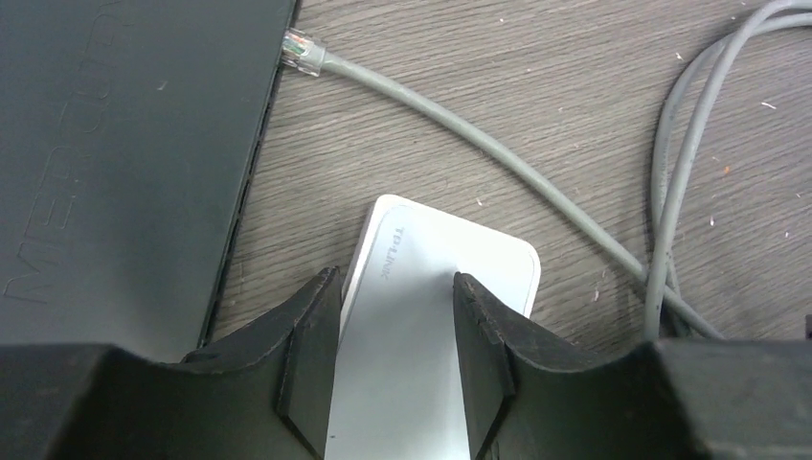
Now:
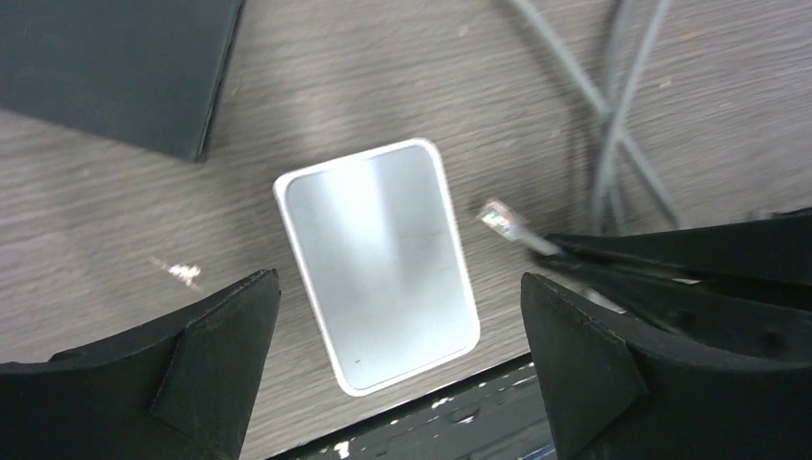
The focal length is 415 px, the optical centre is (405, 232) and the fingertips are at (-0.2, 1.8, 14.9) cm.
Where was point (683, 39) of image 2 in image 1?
[721, 173]
